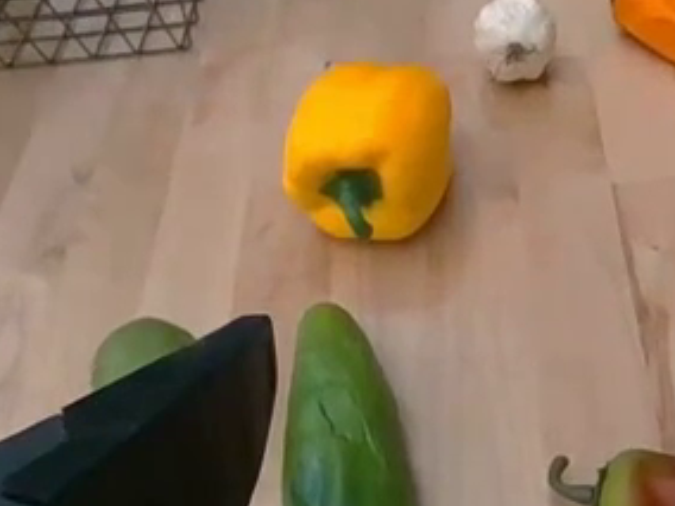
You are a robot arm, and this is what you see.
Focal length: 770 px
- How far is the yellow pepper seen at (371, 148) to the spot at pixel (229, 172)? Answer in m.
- 0.124 m
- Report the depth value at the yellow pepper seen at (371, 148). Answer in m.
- 0.331 m
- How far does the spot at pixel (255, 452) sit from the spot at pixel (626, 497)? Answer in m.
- 0.197 m
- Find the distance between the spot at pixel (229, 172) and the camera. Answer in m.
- 0.431 m
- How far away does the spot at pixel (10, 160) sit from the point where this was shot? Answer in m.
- 0.472 m
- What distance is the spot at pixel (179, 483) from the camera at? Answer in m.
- 0.082 m
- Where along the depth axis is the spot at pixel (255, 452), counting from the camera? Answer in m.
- 0.102 m
